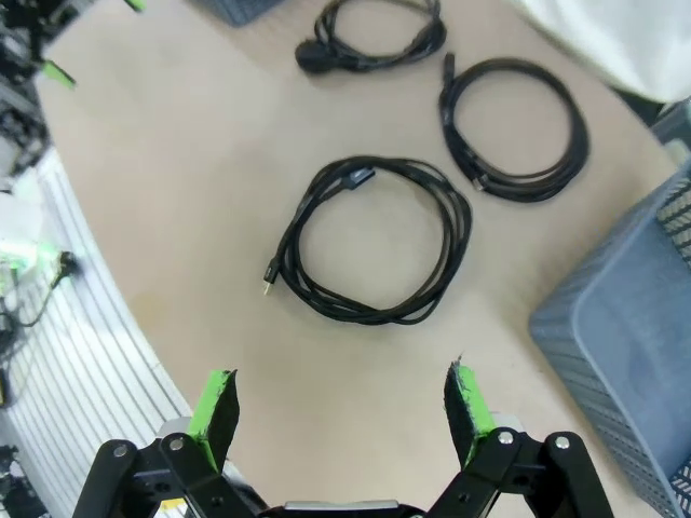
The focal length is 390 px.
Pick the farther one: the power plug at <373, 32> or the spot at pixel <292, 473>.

power plug at <373, 32>

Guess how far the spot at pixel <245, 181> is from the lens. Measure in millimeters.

394

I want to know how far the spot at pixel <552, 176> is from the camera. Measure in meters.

0.348

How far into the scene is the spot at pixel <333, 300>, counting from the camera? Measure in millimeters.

352

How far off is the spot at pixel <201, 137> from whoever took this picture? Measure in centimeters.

41.2

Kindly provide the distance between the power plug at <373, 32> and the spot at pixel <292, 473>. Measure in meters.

0.492

